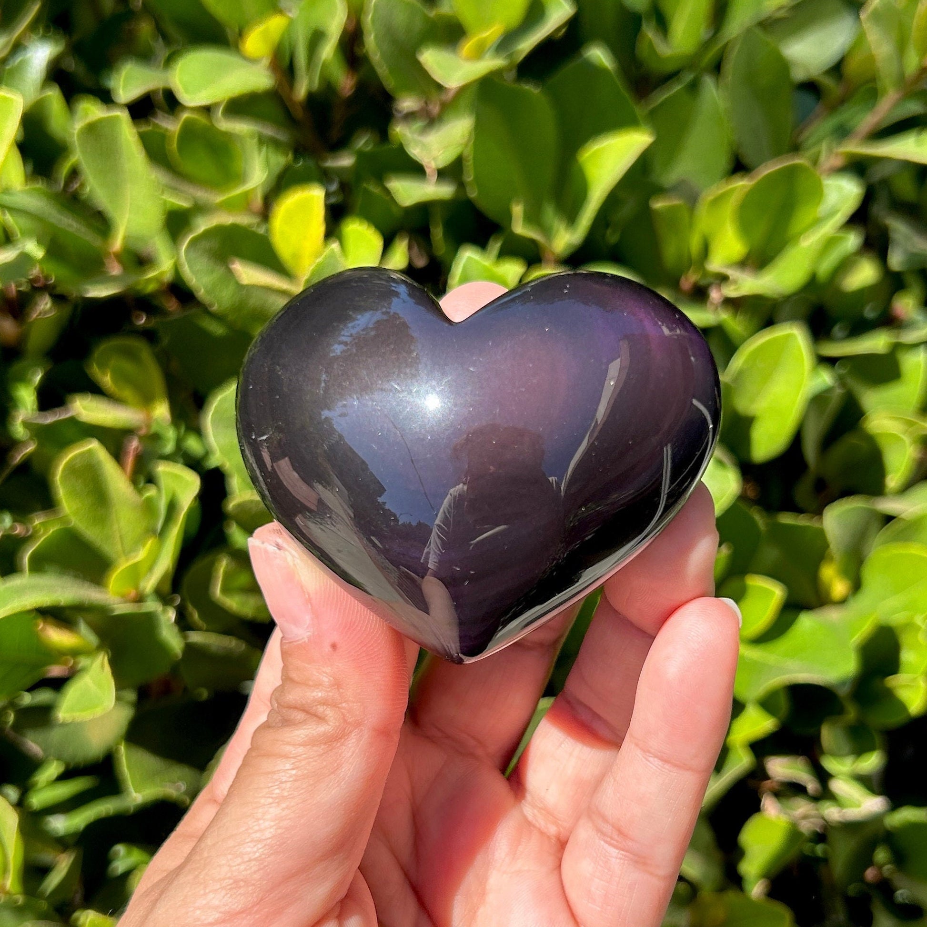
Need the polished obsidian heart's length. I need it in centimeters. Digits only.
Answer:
7.9
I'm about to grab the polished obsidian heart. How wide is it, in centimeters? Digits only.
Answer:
5.6
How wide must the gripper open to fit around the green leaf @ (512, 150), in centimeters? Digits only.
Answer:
1.9
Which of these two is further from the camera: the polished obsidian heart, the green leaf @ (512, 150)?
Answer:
green leaf
